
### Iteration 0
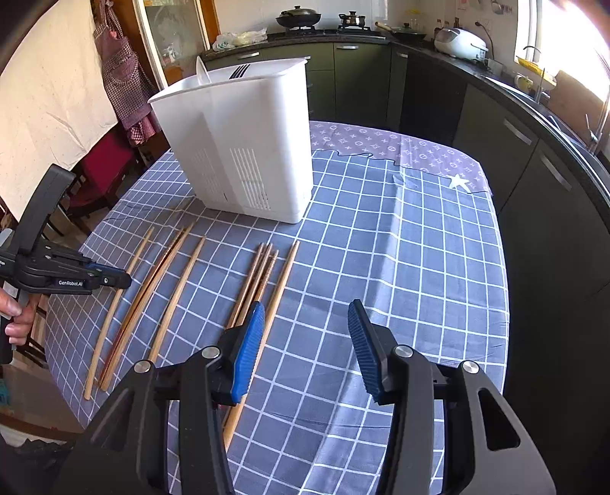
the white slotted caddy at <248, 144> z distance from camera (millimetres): 170
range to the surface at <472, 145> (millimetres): 649
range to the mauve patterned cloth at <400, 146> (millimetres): 320
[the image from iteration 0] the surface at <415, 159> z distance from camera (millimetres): 301

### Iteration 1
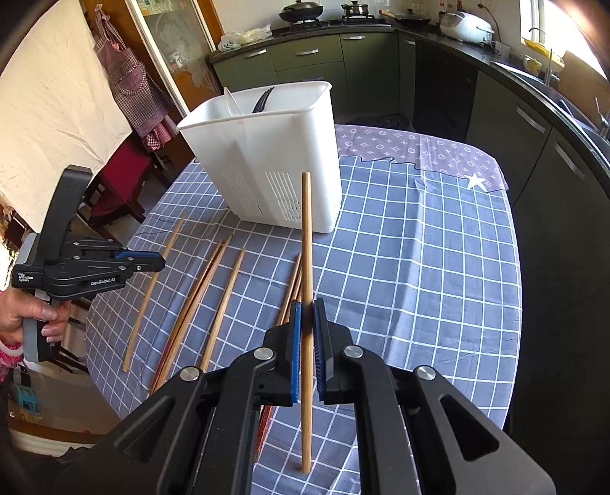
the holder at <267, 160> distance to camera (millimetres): 188
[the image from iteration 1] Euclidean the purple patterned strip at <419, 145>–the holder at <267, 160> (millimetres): 276
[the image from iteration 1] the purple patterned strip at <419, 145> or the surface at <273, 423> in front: surface at <273, 423>

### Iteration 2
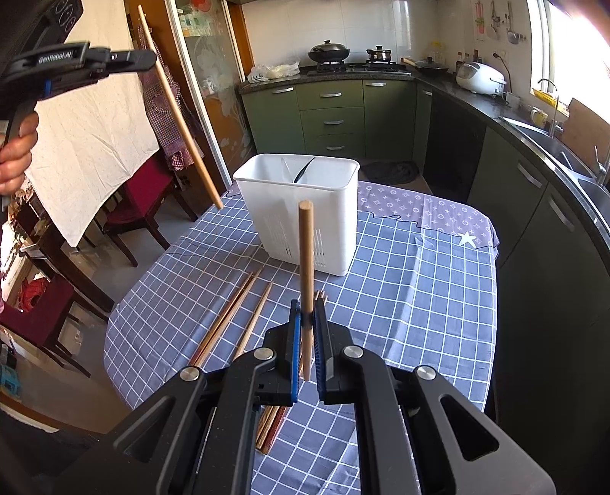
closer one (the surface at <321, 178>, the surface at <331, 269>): surface at <321, 178>
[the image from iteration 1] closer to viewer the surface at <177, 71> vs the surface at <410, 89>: surface at <177, 71>
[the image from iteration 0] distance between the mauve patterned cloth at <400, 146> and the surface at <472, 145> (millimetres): 634
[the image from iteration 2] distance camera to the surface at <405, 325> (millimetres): 271
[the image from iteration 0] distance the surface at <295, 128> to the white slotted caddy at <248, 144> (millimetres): 39
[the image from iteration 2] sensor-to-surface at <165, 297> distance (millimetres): 360
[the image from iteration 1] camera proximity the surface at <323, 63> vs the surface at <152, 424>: surface at <152, 424>
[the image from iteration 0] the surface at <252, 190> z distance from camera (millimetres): 218
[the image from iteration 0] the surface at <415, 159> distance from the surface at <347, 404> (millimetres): 323
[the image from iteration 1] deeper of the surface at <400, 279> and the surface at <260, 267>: surface at <260, 267>
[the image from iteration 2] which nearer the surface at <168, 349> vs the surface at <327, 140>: surface at <168, 349>
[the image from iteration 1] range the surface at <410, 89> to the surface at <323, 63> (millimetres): 606
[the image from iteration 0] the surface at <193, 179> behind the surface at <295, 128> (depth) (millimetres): 69
